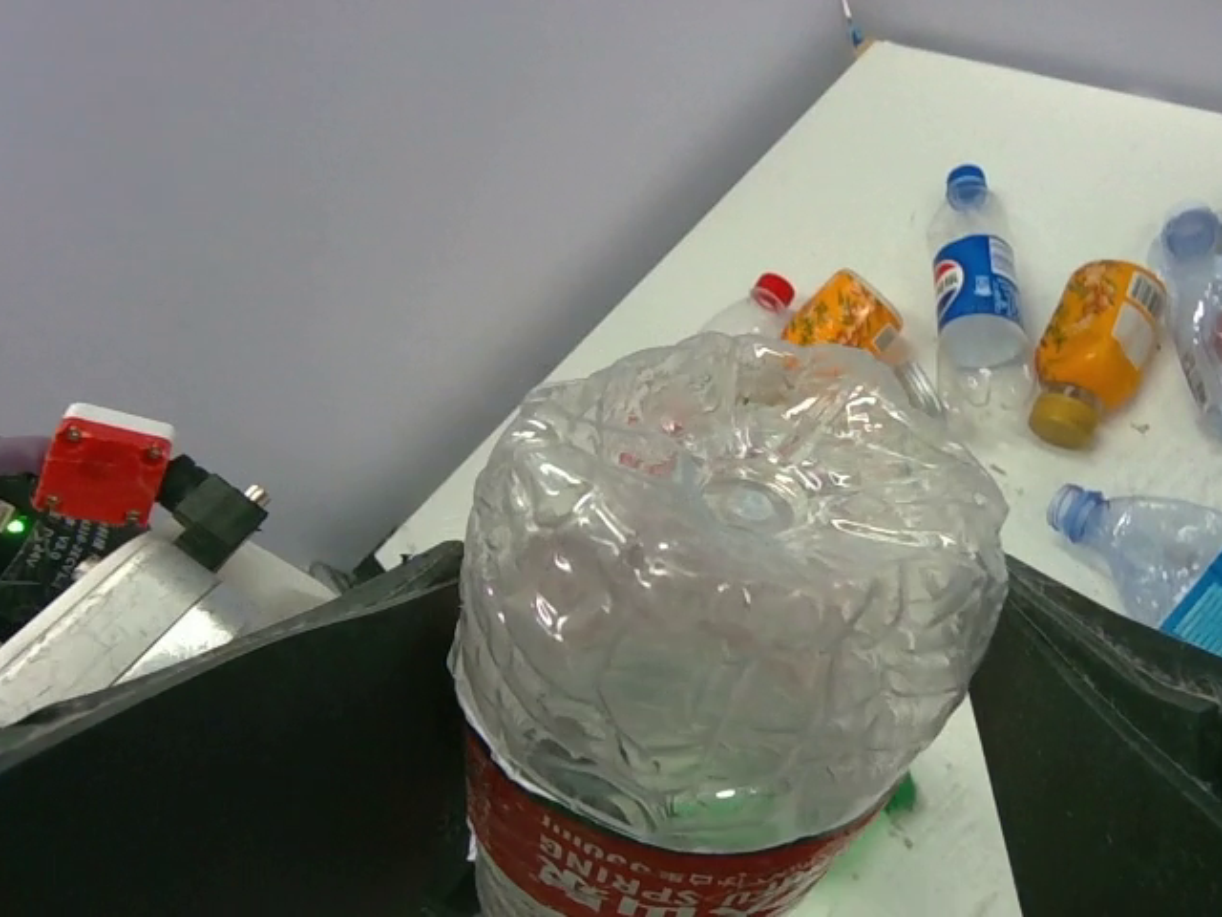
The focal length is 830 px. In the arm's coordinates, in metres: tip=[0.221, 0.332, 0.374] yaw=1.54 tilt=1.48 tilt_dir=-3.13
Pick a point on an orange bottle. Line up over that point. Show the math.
Orange bottle: pixel (1098, 342)
Going straight down, the gripper lands at: (981, 864)
Offset right in the image ≈ 0.123 m
Offset up in the image ≈ 0.277 m
Image right, in the arm's axes = (cos(yaw), sin(yaw)) = (cos(1.54), sin(1.54)) = (0.031, 1.000)
Image up, in the arm's axes = (-sin(yaw), cos(yaw)) = (-1.000, 0.031)
Move = offset right × image right + offset up × image up = 0.123 × (0.031, 1.000) + 0.277 × (-1.000, 0.031) = (-0.273, 0.132) m
New position = tip + move = (0.221, 0.332) + (-0.273, 0.132) = (-0.052, 0.464) m
Distance to move = √((-0.273)² + 0.132²) = 0.303 m
Lined up before moving (within 0.02 m)? 0.303 ≥ 0.02, so no
